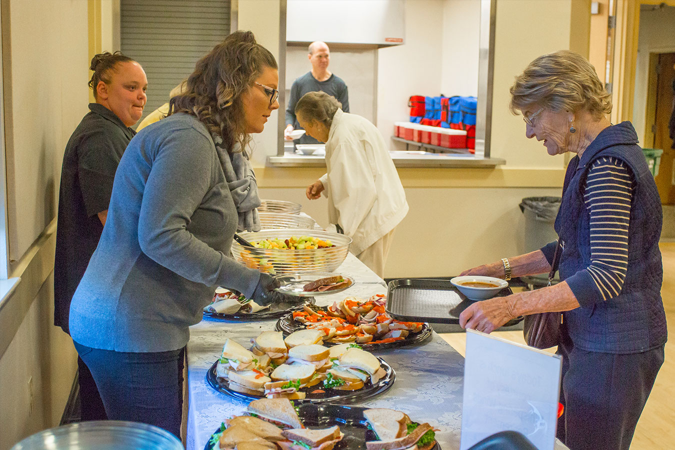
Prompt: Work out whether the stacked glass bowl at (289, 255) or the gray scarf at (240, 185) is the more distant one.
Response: The stacked glass bowl

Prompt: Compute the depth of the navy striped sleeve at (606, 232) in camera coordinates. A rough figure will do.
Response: 2.2 meters

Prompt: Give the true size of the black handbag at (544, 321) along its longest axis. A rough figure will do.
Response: 0.3 meters

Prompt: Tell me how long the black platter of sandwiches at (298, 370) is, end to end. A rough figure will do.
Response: 0.4 meters

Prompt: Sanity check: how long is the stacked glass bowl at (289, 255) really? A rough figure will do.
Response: 0.3 meters

